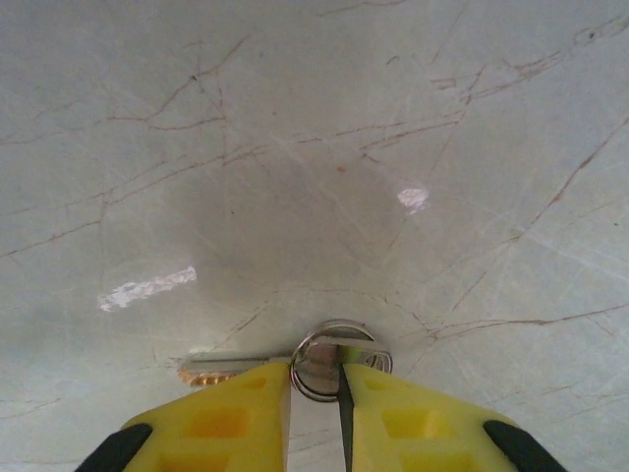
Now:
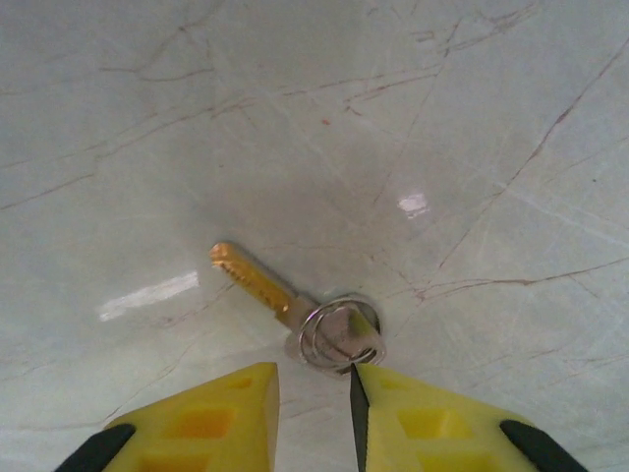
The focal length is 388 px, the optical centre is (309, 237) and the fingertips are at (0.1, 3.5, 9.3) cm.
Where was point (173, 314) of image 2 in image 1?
[182, 354]
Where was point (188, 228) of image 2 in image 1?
[198, 273]
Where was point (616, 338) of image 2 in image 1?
out of view
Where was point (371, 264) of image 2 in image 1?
[384, 306]
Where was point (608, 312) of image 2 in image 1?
[625, 350]
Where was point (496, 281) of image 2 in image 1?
[511, 321]
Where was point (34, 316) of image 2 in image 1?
[40, 357]
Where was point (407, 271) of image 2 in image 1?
[420, 313]
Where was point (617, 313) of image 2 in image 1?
out of view
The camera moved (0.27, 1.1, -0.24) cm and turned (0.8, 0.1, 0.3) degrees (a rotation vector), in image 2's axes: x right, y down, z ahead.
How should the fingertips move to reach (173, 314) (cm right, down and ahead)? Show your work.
Match in image 1: (182, 354)
Lens distortion: small
Corrected for the turn = (182, 354) rotated by (-0.8, -0.1, -0.3) degrees = (181, 361)
Parallax in y = 361 − 314 = 47 px
Pixels from centre = 361 − 237 = 124 px
Depth = (focal length × move down − pixels from centre × move ahead) ÷ parallax = (388 × 1.1 − 124 × (-0.24)) ÷ 47 = (426.8 − (-29.76)) ÷ 47 = 456.56 ÷ 47 = 9.7 cm
Right of the camera = (x − centre x) × depth ÷ focal length = (173 − 309) × 9.7 ÷ 388 = -3.4 cm
Down from the camera = (y − centre y) × depth ÷ focal length = (314 − 237) × 9.7 ÷ 388 = 1.9 cm
Offset = (right, down, depth) − fingertips = (-3.4, 1.9, 9.7) − (0.1, 3.5, 9.3) = (-3.5, -1.6, 0.4) cm
If I closed now, would that point be between the fingertips? maybe
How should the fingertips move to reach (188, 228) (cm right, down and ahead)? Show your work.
Match in image 1: (198, 273)
Lens distortion: small
Corrected for the turn = (198, 273) rotated by (-0.8, -0.1, -0.3) degrees = (197, 279)
Parallax in y = 279 − 228 = 51 px
Pixels from centre = 279 − 237 = 42 px
Depth = (focal length × move down − pixels from centre × move ahead) ÷ parallax = (388 × 1.1 − 42 × (-0.24)) ÷ 51 = (426.8 − (-10.08)) ÷ 51 = 436.88 ÷ 51 = 8.6 cm
Right of the camera = (x − centre x) × depth ÷ focal length = (188 − 309) × 8.6 ÷ 388 = -2.7 cm
Down from the camera = (y − centre y) × depth ÷ focal length = (228 − 237) × 8.6 ÷ 388 = -0.2 cm
Offset = (right, down, depth) − fingertips = (-2.7, -0.2, 8.6) − (0.1, 3.5, 9.3) = (-2.8, -3.7, -0.7) cm
If I closed now, would that point be between the fingertips? no
